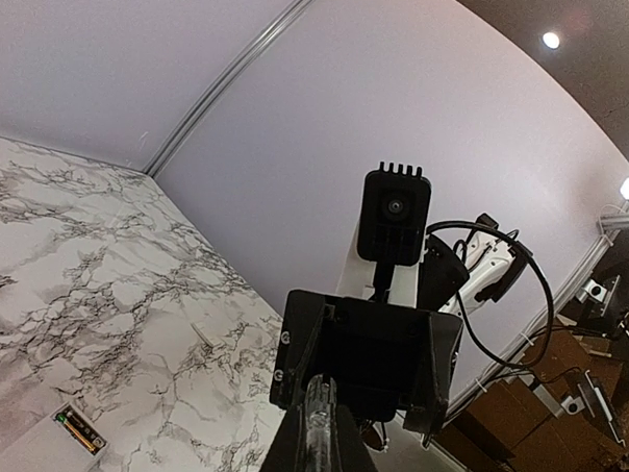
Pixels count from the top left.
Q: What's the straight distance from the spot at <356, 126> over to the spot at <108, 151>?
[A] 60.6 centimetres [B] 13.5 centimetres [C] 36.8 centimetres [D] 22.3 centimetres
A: A
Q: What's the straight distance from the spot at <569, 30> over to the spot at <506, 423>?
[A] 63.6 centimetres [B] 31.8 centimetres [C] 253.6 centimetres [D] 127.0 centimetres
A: C
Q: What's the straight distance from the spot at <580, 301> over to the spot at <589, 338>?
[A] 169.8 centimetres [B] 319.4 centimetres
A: A
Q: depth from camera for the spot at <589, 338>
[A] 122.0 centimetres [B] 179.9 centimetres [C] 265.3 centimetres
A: B
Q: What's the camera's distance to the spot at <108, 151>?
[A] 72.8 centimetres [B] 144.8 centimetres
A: A
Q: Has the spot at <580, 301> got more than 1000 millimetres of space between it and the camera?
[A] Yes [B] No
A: B
